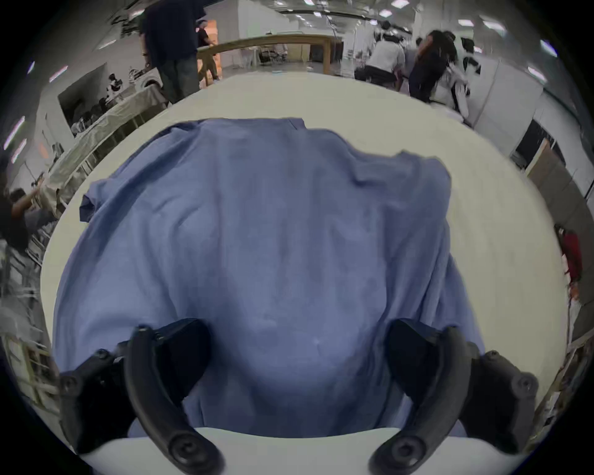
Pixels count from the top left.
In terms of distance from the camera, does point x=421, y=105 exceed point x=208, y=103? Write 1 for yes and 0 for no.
1

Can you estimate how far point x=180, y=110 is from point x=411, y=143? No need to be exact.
52cm

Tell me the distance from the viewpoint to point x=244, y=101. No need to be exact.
28cm

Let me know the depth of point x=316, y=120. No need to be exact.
22cm

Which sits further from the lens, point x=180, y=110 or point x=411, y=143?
Point x=180, y=110

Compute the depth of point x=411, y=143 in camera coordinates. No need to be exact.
20cm

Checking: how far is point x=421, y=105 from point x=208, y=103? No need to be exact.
68cm

